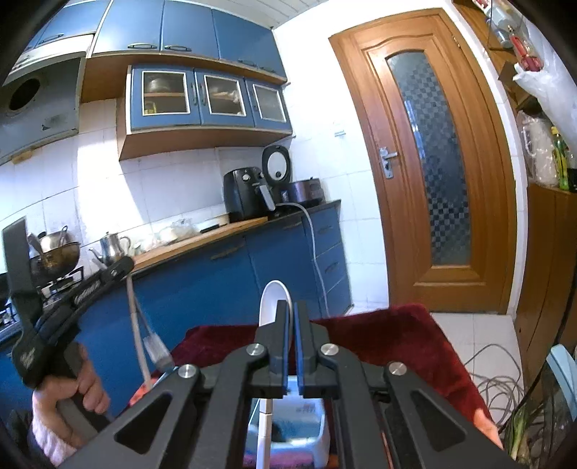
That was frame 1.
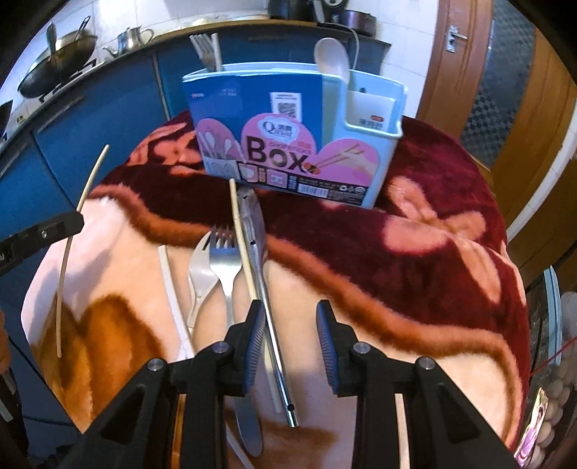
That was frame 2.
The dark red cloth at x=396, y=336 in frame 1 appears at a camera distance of 345mm.
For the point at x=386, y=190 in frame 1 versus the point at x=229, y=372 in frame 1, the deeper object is the point at x=386, y=190 in frame 1.
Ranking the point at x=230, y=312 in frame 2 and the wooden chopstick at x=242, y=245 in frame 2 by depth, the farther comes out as the wooden chopstick at x=242, y=245 in frame 2.
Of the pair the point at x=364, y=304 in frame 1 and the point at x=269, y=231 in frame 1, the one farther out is the point at x=364, y=304 in frame 1.
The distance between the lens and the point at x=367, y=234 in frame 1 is 1348mm.
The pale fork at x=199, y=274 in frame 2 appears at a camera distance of 146mm.
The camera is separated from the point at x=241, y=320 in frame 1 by 834mm.
